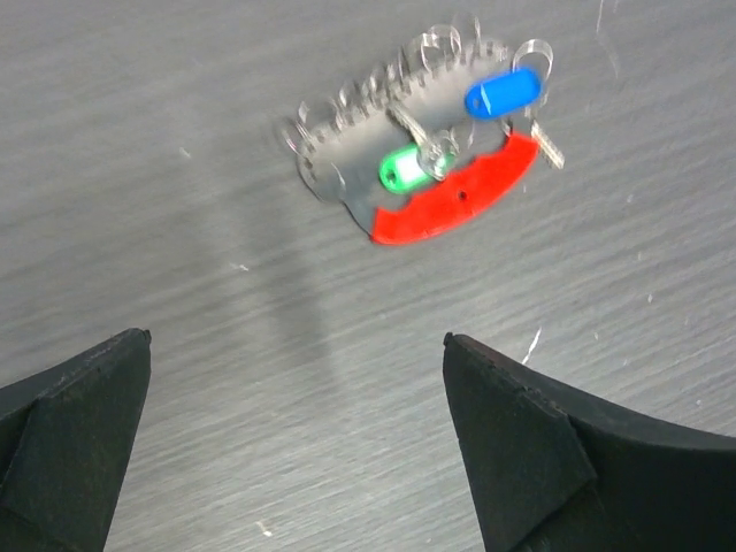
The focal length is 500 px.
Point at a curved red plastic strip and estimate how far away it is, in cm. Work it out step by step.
Location: (441, 207)
Endpoints: (447, 178), (469, 218)
Span in the image = sqrt((469 - 447)^2 + (218 - 178)^2) = 46 px
Actual span: about 2.7 cm
Distance = focal length * actual span / span in the image = 500 * 2.7 / 46 = 29.3 cm
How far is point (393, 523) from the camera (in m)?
0.28
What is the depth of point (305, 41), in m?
0.28
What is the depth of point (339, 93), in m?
0.29
